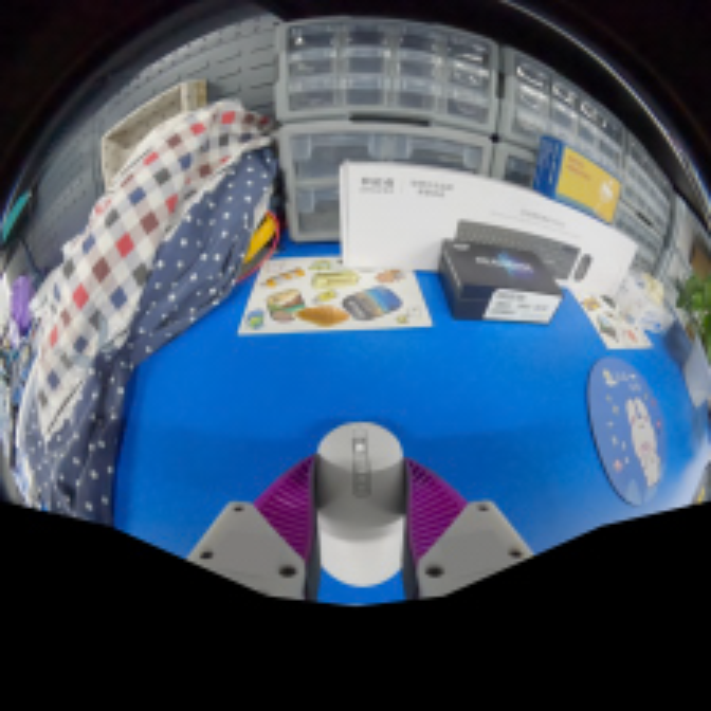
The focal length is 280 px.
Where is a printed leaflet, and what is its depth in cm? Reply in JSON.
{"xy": [334, 299], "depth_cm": 31.3}
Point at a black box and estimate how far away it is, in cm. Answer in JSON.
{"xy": [503, 271], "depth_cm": 27.4}
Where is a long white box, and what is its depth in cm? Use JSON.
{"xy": [445, 207], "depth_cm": 28.0}
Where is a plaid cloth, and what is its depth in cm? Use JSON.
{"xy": [144, 255], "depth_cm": 20.9}
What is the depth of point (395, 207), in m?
0.284
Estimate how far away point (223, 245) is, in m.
0.266
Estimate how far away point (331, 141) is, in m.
0.269
